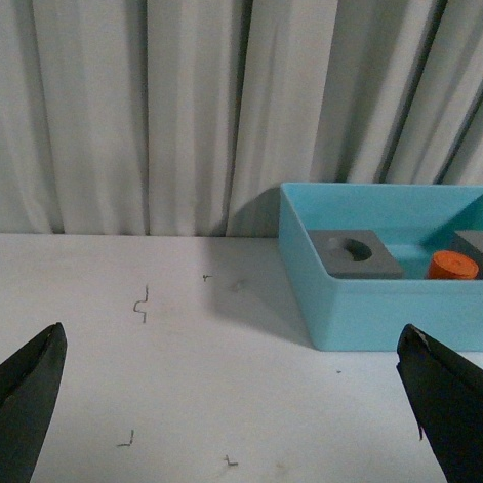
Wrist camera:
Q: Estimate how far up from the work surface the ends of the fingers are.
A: 0.264 meters
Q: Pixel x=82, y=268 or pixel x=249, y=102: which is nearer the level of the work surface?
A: pixel x=82, y=268
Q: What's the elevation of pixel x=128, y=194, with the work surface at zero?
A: 0.073 meters
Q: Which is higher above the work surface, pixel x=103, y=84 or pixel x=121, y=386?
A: pixel x=103, y=84
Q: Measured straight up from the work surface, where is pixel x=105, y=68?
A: 0.251 meters
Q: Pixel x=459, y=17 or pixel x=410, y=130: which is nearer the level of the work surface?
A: pixel x=410, y=130
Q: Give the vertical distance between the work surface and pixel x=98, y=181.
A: 0.095 meters
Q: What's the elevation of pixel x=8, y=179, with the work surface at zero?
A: 0.101 meters
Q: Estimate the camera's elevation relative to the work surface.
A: 0.335 meters
